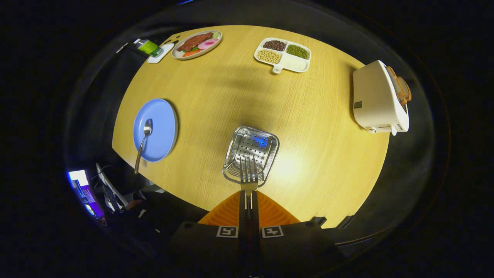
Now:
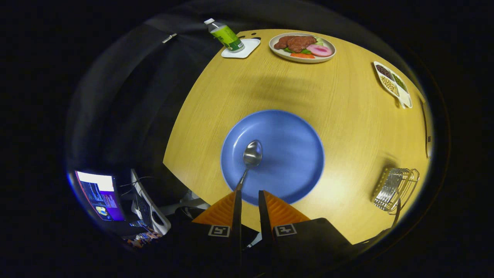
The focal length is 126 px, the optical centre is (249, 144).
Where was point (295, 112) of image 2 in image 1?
[170, 97]
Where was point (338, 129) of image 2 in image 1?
[194, 104]
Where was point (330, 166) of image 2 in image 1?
[187, 130]
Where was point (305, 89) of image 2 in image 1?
[180, 80]
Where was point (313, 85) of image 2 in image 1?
[186, 76]
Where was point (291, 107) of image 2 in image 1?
[169, 95]
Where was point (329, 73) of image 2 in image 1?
[203, 62]
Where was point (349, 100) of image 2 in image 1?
[209, 79]
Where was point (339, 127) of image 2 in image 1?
[195, 102]
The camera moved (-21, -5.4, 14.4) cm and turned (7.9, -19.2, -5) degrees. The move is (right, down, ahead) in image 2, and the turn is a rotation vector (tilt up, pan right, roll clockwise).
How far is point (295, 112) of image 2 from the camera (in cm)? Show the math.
Same point in image 1: (170, 97)
Lens distortion: too large to triangulate
Depth: about 24.9 cm
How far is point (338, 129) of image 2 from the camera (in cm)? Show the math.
Same point in image 1: (194, 104)
Lens distortion: too large to triangulate
Depth: about 20.8 cm
